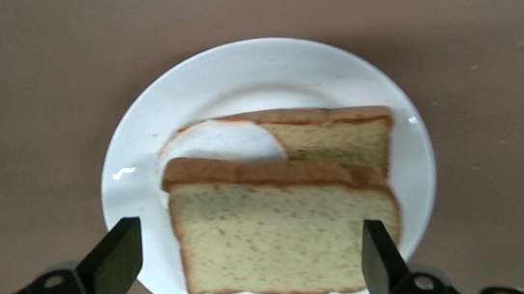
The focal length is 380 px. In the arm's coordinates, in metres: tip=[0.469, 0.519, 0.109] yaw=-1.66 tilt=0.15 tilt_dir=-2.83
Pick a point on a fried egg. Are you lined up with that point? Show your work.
Fried egg: pixel (226, 141)
Going straight down, the gripper lands at: (254, 158)
Error right in the image ≈ -0.018 m
Error up in the image ≈ 0.007 m
Image right, in the arm's axes = (cos(yaw), sin(yaw)) = (cos(-1.66), sin(-1.66)) = (-0.089, -0.996)
Image up, in the arm's axes = (-sin(yaw), cos(yaw)) = (0.996, -0.089)
Move = error right × image right + error up × image up = -0.018 × (-0.089, -0.996) + 0.007 × (0.996, -0.089) = (0.009, 0.017) m
New position = tip + move = (0.469, 0.519) + (0.009, 0.017) = (0.478, 0.536) m
Length of the move = √(0.009² + 0.017²) = 0.019 m
Lined up (within 0.02 m)? 0.019 < 0.02, so yes
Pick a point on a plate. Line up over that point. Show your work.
Plate: pixel (259, 67)
Going straight down, the gripper lands at: (254, 158)
Error right in the image ≈ 0.005 m
Error up in the image ≈ 0.056 m
Image right, in the arm's axes = (cos(yaw), sin(yaw)) = (cos(-1.66), sin(-1.66)) = (-0.089, -0.996)
Image up, in the arm's axes = (-sin(yaw), cos(yaw)) = (0.996, -0.089)
Move = error right × image right + error up × image up = 0.005 × (-0.089, -0.996) + 0.056 × (0.996, -0.089) = (0.055, -0.010) m
New position = tip + move = (0.469, 0.519) + (0.055, -0.010) = (0.524, 0.509) m
Length of the move = √(0.055² + (-0.010)²) = 0.056 m
Lined up before moving (within 0.02 m)? 0.056 ≥ 0.02, so no
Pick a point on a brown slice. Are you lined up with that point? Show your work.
Brown slice: pixel (341, 139)
Going straight down, the gripper lands at: (254, 158)
Error right in the image ≈ 0.056 m
Error up in the image ≈ 0.009 m
Image right, in the arm's axes = (cos(yaw), sin(yaw)) = (cos(-1.66), sin(-1.66)) = (-0.089, -0.996)
Image up, in the arm's axes = (-sin(yaw), cos(yaw)) = (0.996, -0.089)
Move = error right × image right + error up × image up = 0.056 × (-0.089, -0.996) + 0.009 × (0.996, -0.089) = (0.004, -0.057) m
New position = tip + move = (0.469, 0.519) + (0.004, -0.057) = (0.473, 0.462) m
Length of the move = √(0.004² + (-0.057)²) = 0.057 m
Lined up (within 0.02 m)? 0.057 ≥ 0.02, so no
